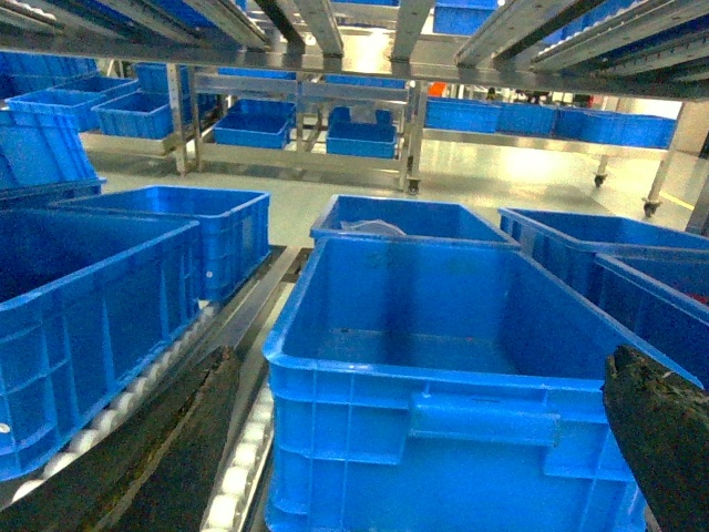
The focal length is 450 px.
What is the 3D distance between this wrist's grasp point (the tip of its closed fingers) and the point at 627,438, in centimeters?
4.7

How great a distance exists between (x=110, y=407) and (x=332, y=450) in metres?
0.342

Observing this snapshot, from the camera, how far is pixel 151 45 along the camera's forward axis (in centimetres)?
101.0

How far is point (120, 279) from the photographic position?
52.4 cm

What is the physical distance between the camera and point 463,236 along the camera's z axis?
3.341 ft

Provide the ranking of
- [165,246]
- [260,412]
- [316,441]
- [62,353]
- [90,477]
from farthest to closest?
[165,246] > [260,412] > [62,353] > [316,441] > [90,477]

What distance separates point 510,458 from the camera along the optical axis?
1.091 feet

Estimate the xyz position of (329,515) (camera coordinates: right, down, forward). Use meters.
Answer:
(-0.028, 0.194, 0.357)

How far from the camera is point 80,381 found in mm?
467

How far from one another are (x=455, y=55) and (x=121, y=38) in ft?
2.452

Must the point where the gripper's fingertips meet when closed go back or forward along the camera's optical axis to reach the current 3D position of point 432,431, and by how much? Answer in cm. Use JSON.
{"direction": "forward", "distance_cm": 20.9}

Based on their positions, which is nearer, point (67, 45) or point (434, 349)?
point (434, 349)

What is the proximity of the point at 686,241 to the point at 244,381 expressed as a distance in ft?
2.979

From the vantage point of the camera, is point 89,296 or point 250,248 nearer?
point 89,296

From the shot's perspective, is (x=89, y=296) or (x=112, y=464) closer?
(x=112, y=464)

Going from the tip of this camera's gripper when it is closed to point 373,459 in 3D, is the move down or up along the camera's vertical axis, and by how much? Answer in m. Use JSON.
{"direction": "down", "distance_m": 0.116}

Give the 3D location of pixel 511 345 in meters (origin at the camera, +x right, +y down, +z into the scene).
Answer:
(0.230, 0.110, 0.696)

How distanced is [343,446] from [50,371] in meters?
0.294

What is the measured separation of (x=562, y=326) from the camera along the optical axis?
53.2 cm

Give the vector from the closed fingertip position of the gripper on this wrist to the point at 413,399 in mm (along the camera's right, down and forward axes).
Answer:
(26, 64, 210)

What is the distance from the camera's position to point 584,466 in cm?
33.5

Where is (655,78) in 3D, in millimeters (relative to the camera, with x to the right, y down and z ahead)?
(646, -438, 986)

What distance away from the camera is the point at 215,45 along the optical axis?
1003mm

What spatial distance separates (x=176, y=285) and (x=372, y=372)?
48.2 centimetres

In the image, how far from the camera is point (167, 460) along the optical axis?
76mm

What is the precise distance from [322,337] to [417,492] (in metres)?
0.392

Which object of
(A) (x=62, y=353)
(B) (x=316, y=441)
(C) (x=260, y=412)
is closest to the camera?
(B) (x=316, y=441)
